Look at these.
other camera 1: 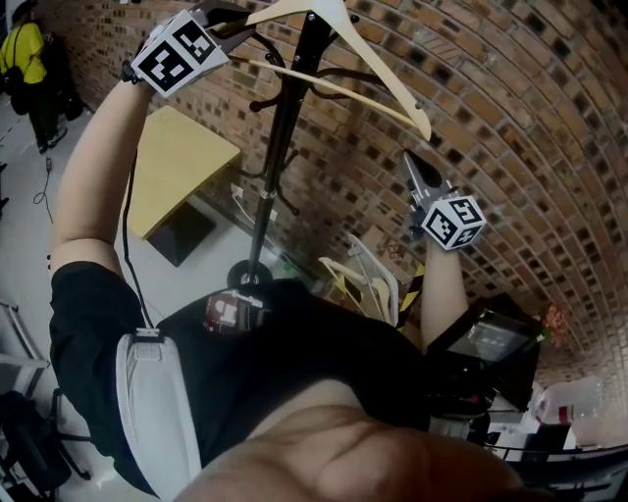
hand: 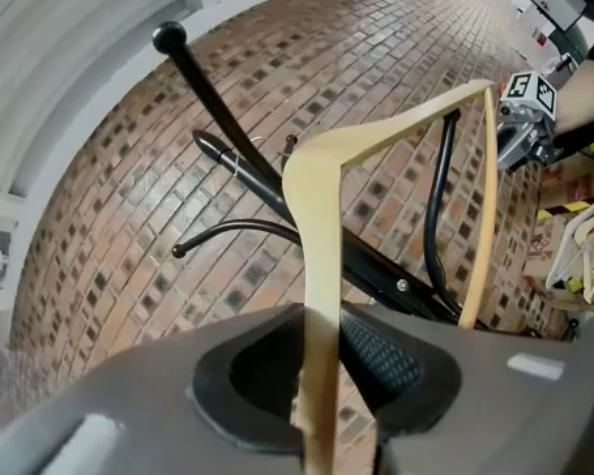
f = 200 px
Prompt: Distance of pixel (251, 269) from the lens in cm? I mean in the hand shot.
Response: Somewhere near 49 cm.

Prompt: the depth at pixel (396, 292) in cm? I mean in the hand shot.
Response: Its depth is about 20 cm.

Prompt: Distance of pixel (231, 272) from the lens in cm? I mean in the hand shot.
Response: It's about 49 cm away.

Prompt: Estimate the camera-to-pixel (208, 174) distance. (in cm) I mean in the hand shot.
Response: 51 cm or so.

